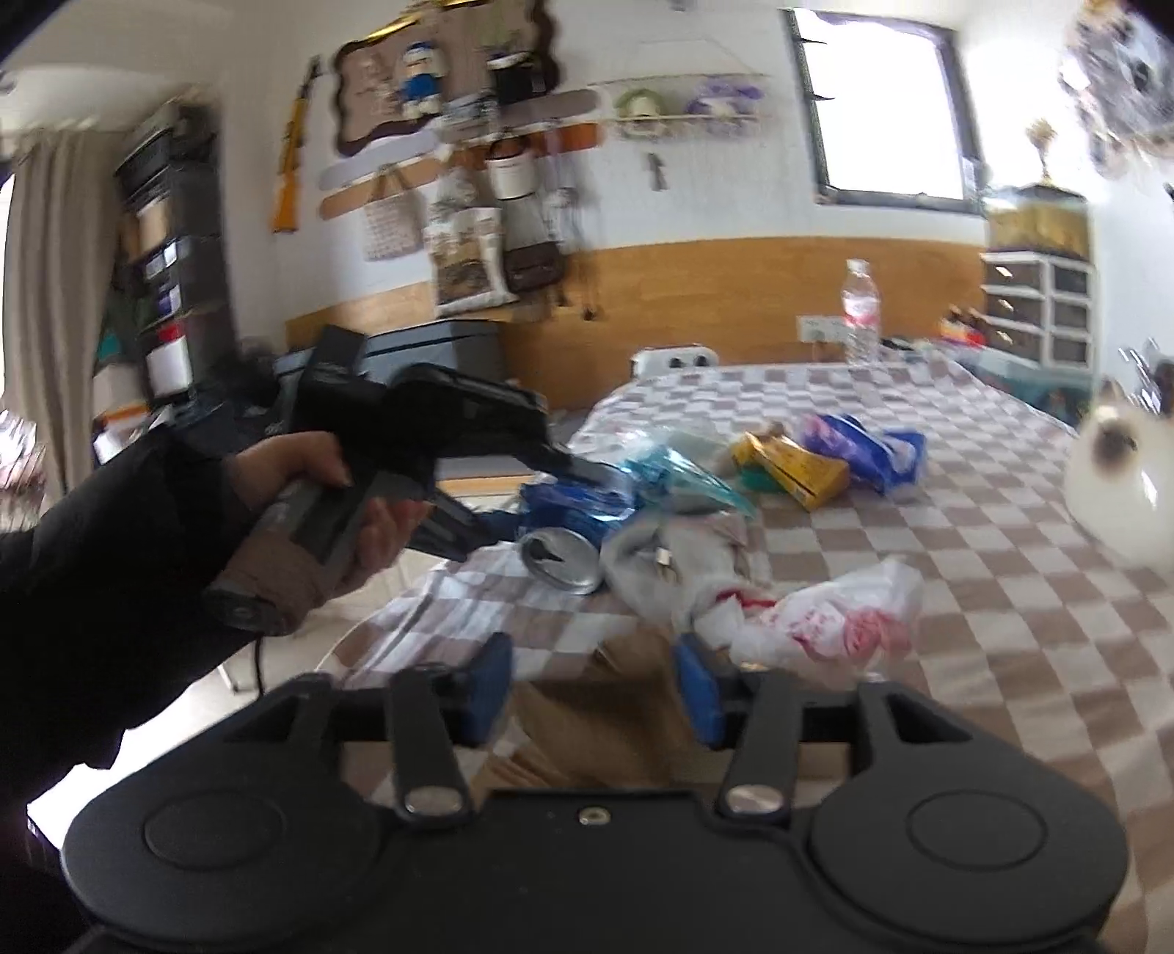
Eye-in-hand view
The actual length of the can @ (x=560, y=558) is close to 5.6 centimeters.
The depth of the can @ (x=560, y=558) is 33.8 centimeters.
